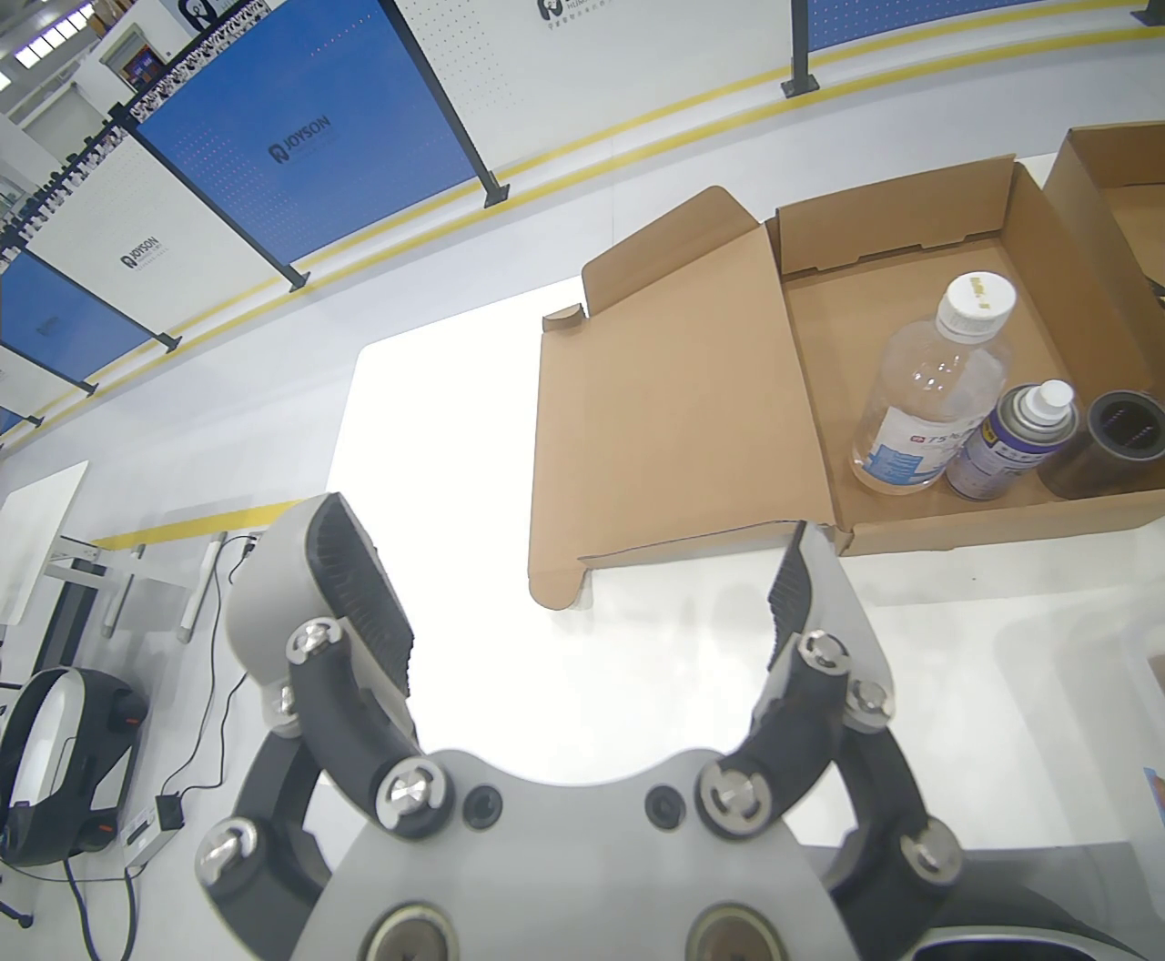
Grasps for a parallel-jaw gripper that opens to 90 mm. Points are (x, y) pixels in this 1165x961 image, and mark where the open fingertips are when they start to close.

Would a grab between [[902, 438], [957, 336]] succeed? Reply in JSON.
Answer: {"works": false, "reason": "finger_hits_object"}

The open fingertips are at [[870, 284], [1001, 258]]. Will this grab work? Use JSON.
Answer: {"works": false, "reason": "misses"}

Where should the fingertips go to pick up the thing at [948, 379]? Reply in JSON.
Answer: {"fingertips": [[911, 299], [1019, 372]]}

